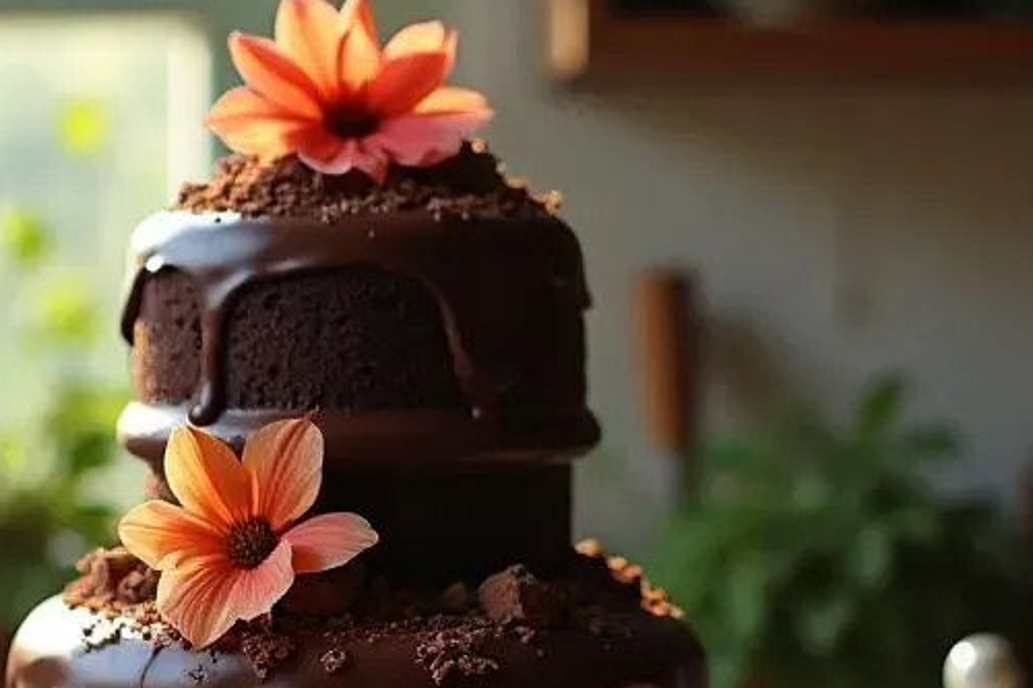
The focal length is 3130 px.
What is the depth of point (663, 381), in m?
2.707
